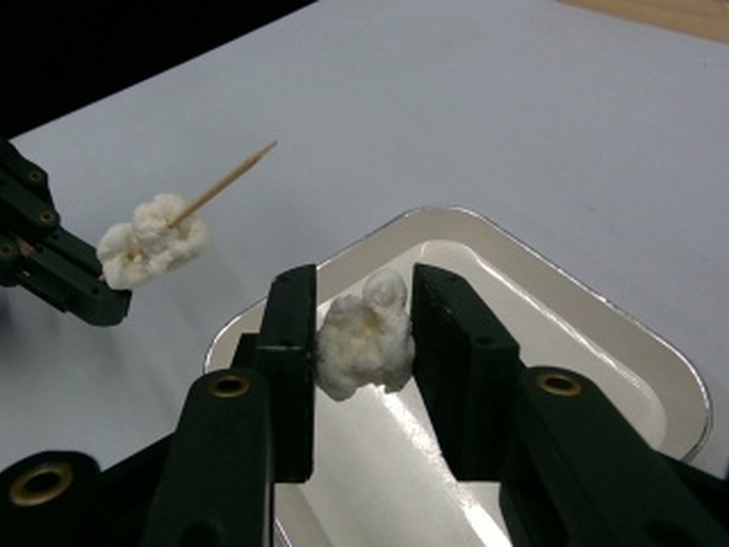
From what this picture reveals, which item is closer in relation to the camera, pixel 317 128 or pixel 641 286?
pixel 641 286

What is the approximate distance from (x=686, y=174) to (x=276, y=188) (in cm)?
22.6

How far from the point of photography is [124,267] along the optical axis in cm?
16.3

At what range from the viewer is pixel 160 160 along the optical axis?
35.5cm

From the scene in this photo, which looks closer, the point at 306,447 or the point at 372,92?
the point at 306,447

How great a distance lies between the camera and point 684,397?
17.9cm

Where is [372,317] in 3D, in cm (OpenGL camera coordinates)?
(0.1, -0.8, -8.9)

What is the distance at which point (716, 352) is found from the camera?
0.663 ft

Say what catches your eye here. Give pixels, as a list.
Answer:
- skewer (228, 178)

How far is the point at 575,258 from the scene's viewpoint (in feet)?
0.79

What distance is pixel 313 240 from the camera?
0.907 feet

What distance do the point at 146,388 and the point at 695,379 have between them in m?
0.22

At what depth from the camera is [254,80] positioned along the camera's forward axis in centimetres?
41.4

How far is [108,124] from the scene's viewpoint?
40.6cm

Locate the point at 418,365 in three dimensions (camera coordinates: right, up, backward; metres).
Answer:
(0.010, -0.017, -0.095)

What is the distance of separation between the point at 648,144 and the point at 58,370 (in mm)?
339

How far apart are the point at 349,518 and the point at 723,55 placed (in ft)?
1.18

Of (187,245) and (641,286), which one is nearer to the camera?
(187,245)
